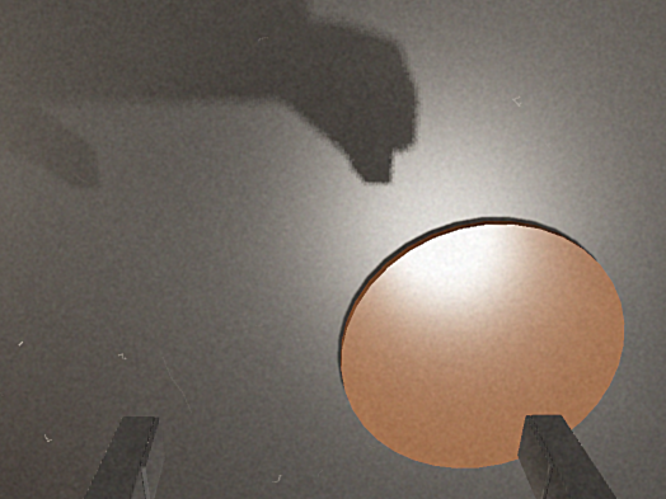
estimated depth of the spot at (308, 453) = 25.5 cm
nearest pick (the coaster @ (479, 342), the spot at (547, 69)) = the spot at (547, 69)
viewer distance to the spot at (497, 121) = 20.8 cm
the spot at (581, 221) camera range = 22.4 cm
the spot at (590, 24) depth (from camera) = 19.9 cm
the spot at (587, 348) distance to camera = 24.0 cm
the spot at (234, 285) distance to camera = 22.4 cm
